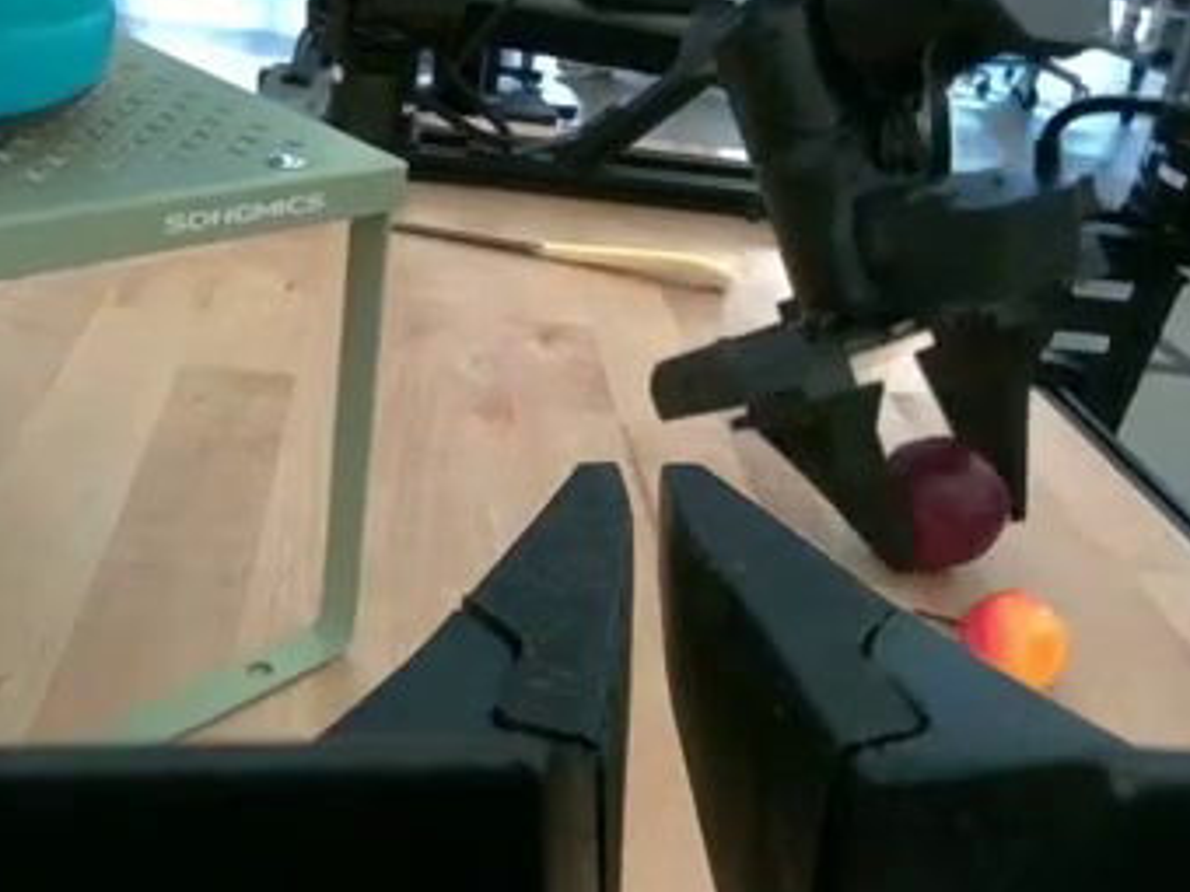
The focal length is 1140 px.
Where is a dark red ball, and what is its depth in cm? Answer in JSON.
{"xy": [946, 480], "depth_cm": 40.1}
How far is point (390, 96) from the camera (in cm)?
75.0
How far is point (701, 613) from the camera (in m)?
0.09
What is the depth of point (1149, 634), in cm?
40.0
